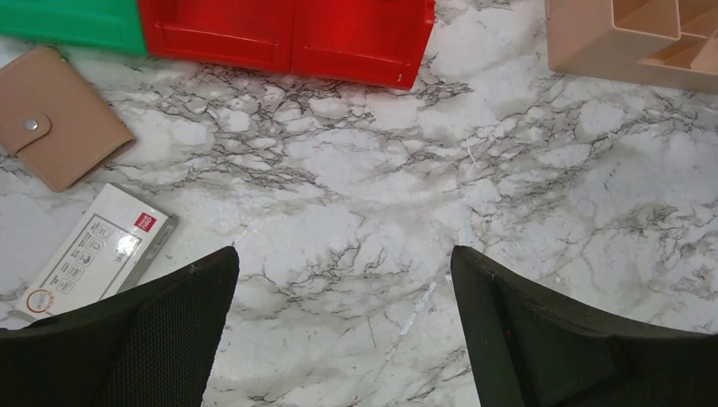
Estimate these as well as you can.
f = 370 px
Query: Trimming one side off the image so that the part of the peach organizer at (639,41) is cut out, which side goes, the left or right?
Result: Right.
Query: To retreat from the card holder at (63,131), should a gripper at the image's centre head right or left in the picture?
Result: Right.
